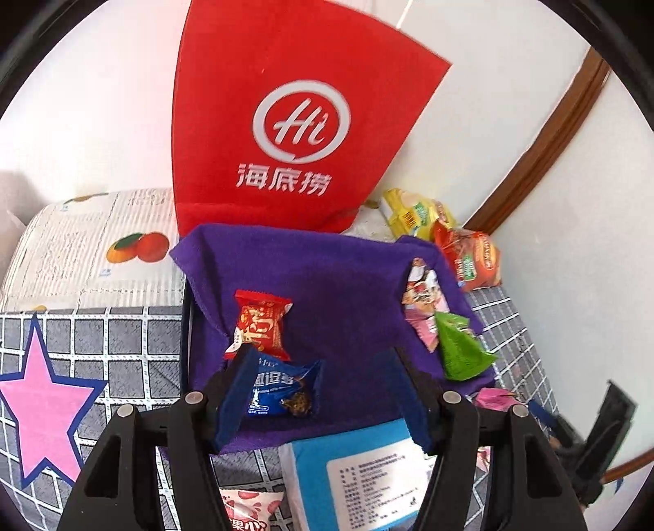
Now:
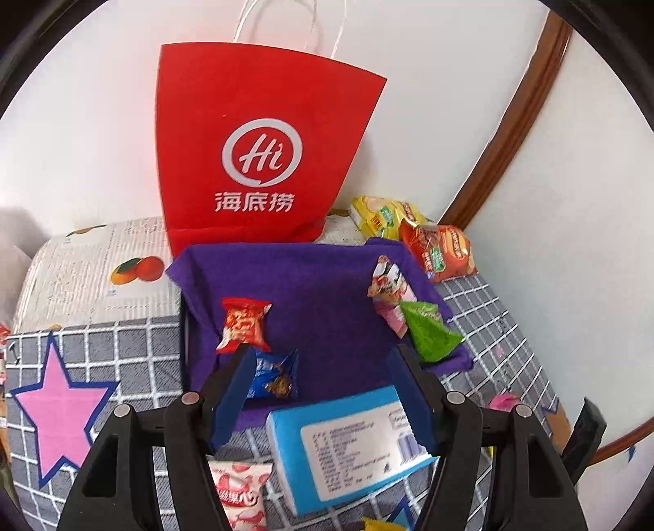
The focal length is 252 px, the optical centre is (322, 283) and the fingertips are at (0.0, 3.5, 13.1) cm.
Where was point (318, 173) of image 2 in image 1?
[362, 155]
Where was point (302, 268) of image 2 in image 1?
[329, 262]
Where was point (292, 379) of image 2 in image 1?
[313, 396]
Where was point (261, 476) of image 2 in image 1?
[271, 504]
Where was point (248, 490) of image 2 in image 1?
[256, 519]
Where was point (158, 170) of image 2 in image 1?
[175, 129]
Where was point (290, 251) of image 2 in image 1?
[317, 241]
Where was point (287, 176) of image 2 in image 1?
[327, 154]
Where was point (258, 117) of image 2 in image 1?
[304, 79]
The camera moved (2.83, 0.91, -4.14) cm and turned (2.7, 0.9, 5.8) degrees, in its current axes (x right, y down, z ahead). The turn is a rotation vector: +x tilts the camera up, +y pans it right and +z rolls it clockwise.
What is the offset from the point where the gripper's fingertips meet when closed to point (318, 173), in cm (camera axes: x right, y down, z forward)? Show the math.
Match in image 1: (362, 155)
Lens distortion: too large to triangulate
Depth ≈ 27.5 cm
Right of the camera ≈ -0.5 cm
Down from the camera ≈ -12.9 cm
Offset = (right, down, depth) − fingertips = (-0.5, -12.9, 27.5) − (0.0, 3.5, 13.1) = (-0.5, -16.4, 14.4) cm
Would closing now pinch that exact spot? no
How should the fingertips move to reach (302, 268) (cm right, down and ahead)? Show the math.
Match in image 1: (329, 262)
Lens distortion: small
With the camera's turn undone = (329, 262) rotated by (-2.7, -0.9, -5.8) degrees = (323, 274)
Disparity in x = 323 − 302 = 21 px
Pixels from centre = 323 − 322 = 1 px
Depth = (focal length × move right − pixels from centre × move ahead) ÷ disparity = (252 × 2.83 − 1 × (-4.14)) ÷ 21 = (713.16 − (-4.14)) ÷ 21 = 717.3 ÷ 21 = 34.2 cm
Right of the camera = (x − centre x) × depth ÷ focal length = (302 − 322) × 34.2 ÷ 252 = -2.7 cm
Down from the camera = (y − centre y) × depth ÷ focal length = (268 − 283) × 34.2 ÷ 252 = -2.0 cm
Offset = (right, down, depth) − fingertips = (-2.7, -2.0, 34.2) − (0.0, 3.5, 13.1) = (-2.7, -5.5, 21.1) cm
Would closing now pinch that exact spot? no
